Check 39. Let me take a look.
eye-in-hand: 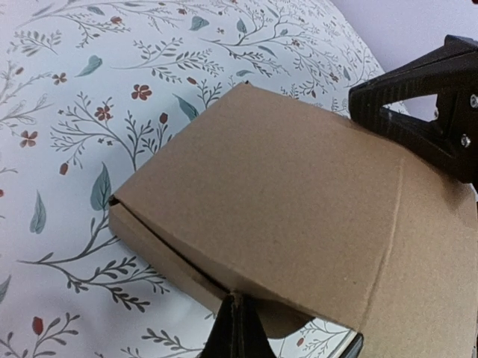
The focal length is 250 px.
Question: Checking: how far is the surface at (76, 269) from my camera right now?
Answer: 124 millimetres

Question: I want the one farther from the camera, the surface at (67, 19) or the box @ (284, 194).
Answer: The surface at (67, 19)

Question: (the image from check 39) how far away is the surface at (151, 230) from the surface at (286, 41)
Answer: 317 millimetres

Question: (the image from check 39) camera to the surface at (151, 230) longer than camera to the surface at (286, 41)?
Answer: No

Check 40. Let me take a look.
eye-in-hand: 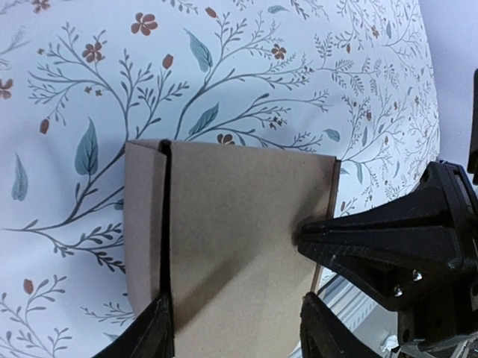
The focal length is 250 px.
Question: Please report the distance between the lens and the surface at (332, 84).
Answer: 221 millimetres

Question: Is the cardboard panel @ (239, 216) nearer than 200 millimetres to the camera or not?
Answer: Yes

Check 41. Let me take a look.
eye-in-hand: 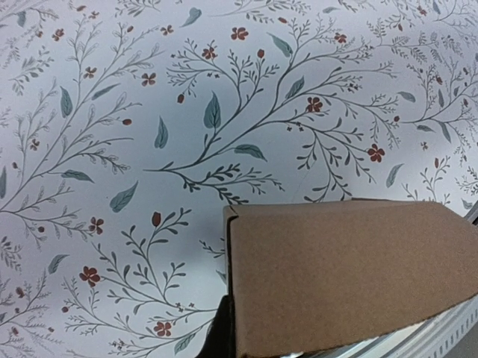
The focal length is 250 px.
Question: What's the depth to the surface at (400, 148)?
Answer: 215 millimetres

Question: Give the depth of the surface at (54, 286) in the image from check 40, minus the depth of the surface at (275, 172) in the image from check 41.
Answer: -81 millimetres

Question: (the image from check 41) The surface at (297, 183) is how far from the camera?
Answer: 203 millimetres

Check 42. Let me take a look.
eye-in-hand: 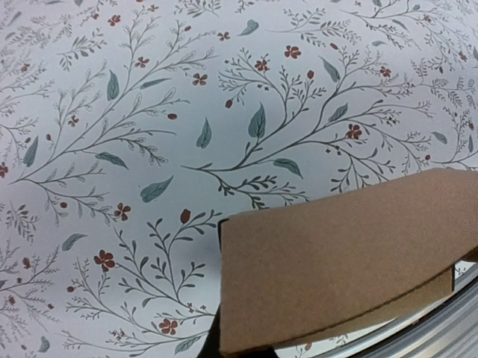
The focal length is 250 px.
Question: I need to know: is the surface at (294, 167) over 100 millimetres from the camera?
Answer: Yes

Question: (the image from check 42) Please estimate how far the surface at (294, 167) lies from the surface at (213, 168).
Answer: 66 millimetres

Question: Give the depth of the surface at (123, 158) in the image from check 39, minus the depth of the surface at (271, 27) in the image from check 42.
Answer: -65 millimetres

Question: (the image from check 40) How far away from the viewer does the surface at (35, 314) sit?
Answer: 115 millimetres

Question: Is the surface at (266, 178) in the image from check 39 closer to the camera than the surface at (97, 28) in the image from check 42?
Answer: Yes

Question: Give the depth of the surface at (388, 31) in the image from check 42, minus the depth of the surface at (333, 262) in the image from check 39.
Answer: 159 millimetres

